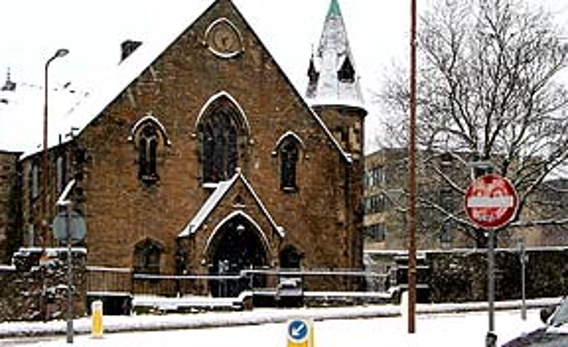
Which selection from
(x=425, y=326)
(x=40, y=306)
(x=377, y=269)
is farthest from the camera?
(x=377, y=269)

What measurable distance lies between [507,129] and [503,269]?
10433mm

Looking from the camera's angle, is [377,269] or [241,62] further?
[377,269]

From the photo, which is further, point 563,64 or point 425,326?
point 563,64

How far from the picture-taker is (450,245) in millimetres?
59139

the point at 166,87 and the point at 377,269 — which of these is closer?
the point at 166,87

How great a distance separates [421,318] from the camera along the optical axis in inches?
1118

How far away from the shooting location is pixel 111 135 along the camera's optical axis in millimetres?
47892

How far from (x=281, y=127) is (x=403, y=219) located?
11326mm

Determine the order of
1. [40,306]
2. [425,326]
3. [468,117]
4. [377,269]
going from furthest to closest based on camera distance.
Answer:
1. [377,269]
2. [468,117]
3. [40,306]
4. [425,326]

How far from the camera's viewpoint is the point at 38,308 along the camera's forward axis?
34.7 m

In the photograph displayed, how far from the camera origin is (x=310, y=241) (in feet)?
167

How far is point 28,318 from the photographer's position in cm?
3450

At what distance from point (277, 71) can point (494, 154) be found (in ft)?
34.7

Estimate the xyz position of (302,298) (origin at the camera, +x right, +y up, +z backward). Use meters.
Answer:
(0.67, -4.47, -42.08)

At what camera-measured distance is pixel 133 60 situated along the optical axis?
53.3m

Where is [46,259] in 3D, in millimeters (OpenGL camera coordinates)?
(-7006, -2543, -35475)

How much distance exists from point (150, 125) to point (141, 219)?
393 cm

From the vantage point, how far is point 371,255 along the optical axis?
74.8 meters

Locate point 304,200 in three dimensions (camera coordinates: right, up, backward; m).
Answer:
(0.91, -1.16, -51.43)

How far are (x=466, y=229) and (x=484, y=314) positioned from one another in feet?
62.1

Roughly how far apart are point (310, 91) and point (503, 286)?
21408 mm

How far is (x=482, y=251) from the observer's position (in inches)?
1508
